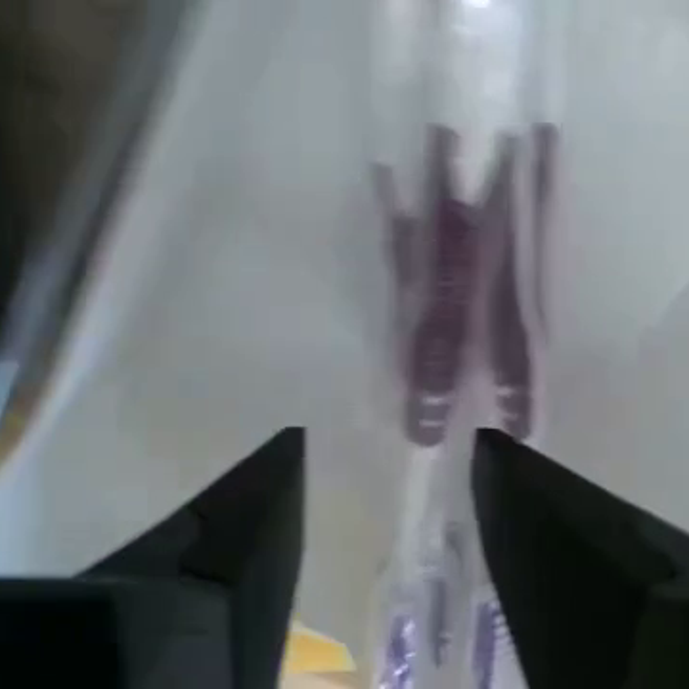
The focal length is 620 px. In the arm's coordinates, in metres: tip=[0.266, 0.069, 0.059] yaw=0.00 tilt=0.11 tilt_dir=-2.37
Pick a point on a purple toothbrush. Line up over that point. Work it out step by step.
Purple toothbrush: at (456, 309)
Where the gripper would land: (392, 393)
Offset right in the image ≈ 0.011 m
Offset up in the image ≈ 0.021 m
Image right, in the arm's axes = (cos(yaw), sin(yaw)) = (cos(0.00), sin(0.00)) = (1.000, 0.000)
Image up, in the arm's axes = (-sin(yaw), cos(yaw)) = (0.000, 1.000)
Move = offset right × image right + offset up × image up = 0.011 × (1.000, 0.000) + 0.021 × (0.000, 1.000) = (0.011, 0.021) m
Target = tip + move = (0.266, 0.069) + (0.011, 0.021) = (0.277, 0.090) m
Distance to move = √(0.011² + 0.021²) = 0.024 m
Lined up before moving (within 0.02 m)? 0.024 ≥ 0.02, so no
